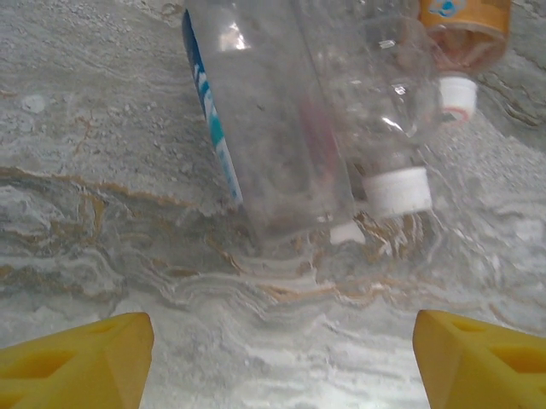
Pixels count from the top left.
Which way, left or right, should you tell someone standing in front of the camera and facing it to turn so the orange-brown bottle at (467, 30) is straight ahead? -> Left
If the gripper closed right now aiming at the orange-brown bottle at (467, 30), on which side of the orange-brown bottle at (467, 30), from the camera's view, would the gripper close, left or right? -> Left
